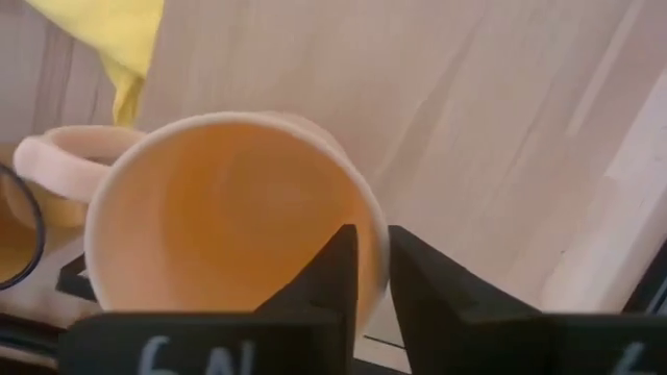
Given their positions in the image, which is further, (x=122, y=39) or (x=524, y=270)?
(x=524, y=270)

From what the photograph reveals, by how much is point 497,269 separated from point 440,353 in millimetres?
344

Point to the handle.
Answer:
(62,156)

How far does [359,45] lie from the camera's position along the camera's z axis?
304 mm

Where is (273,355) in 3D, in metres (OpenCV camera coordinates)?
(-0.006, 0.017, 0.034)

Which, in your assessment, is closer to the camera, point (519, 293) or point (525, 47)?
point (525, 47)

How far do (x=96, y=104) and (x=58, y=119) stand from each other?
3.8 centimetres

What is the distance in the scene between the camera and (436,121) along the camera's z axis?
323mm

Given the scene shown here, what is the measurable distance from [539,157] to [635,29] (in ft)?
0.458

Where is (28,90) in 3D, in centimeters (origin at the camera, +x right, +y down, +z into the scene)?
(-27.4, -8.8, 30.2)

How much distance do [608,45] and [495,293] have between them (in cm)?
37.0

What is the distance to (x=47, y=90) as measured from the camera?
0.302 meters

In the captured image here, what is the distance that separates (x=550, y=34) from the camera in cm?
30.8

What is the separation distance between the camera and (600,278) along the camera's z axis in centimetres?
37.2

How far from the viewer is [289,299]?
0.061 meters

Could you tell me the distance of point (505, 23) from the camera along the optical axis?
0.304 m

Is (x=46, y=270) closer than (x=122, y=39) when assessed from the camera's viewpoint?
No

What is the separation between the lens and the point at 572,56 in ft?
1.029
